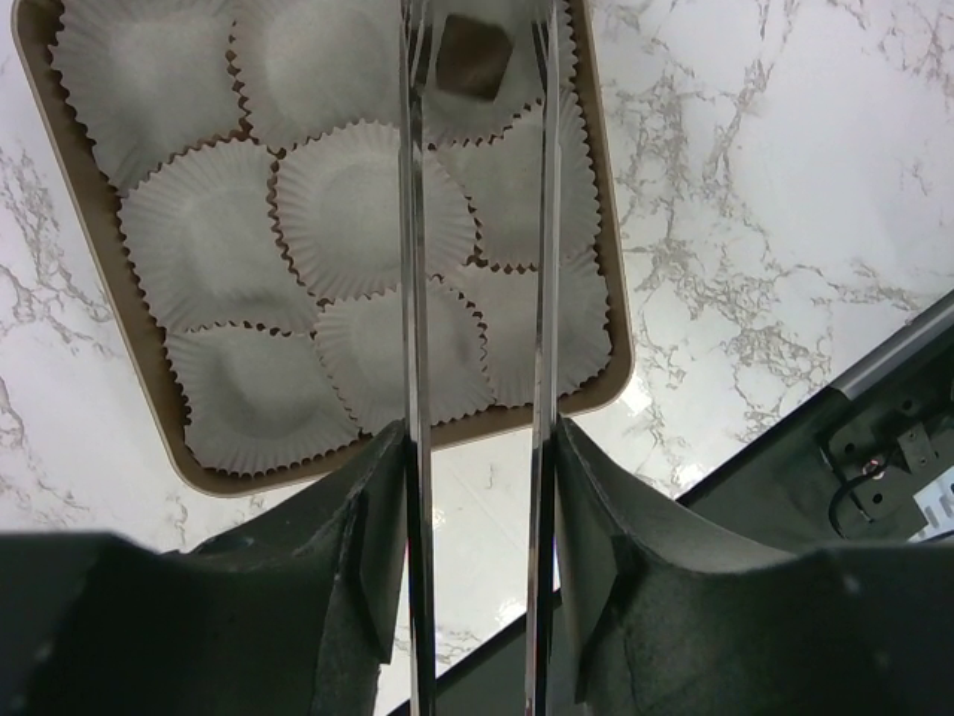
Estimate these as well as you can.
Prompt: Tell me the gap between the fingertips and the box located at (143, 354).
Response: About 142 millimeters straight-line.

